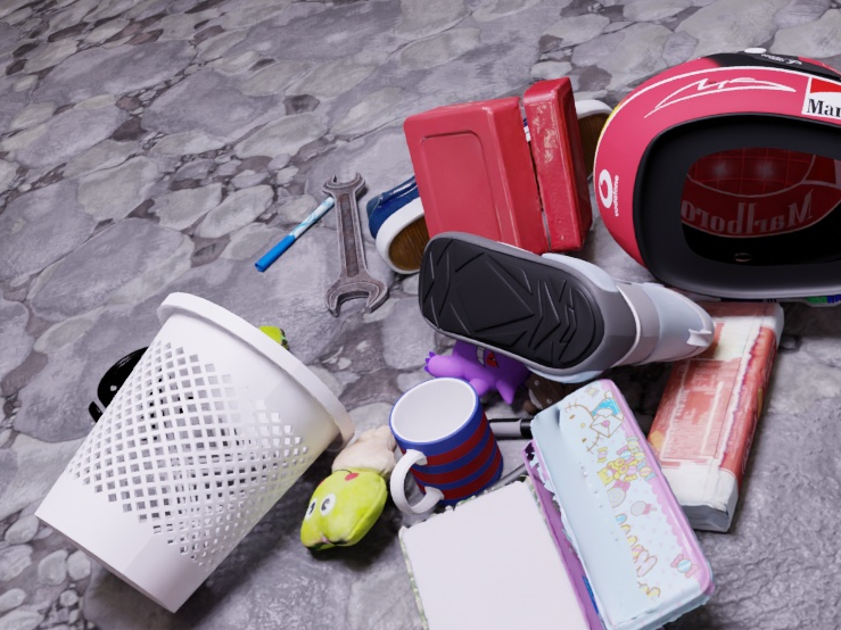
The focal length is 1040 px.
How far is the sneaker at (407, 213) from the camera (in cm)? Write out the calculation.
Opposite edges: (368, 233), (610, 112)
Physical size across the view ≈ 29.3 cm
Size in pixels = √((610 - 368)² + (233 - 112)²) = 271 px
Distance = focal length · physical size / size in pixels = 1040 · 29.3 / 271 = 112.4 cm
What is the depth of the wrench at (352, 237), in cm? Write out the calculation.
Opposite edges: (356, 173), (371, 312)
Physical size across the view ≈ 15.7 cm
Size in pixels = √((371 - 356)² + (312 - 173)²) = 140 px
Distance = focal length · physical size / size in pixels = 1040 · 15.7 / 140 = 116.6 cm
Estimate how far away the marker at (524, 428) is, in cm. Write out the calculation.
Opposite edges: (492, 429), (653, 422)
Physical size across the view ≈ 13.4 cm
Size in pixels = √((653 - 492)² + (429 - 422)²) = 161 px
Distance = focal length · physical size / size in pixels = 1040 · 13.4 / 161 = 86.6 cm
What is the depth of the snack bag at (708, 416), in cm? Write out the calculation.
Opposite edges: (751, 302), (692, 527)
Physical size across the view ≈ 18.5 cm
Size in pixels = √((751 - 692)² + (527 - 302)²) = 233 px
Distance = focal length · physical size / size in pixels = 1040 · 18.5 / 233 = 82.6 cm
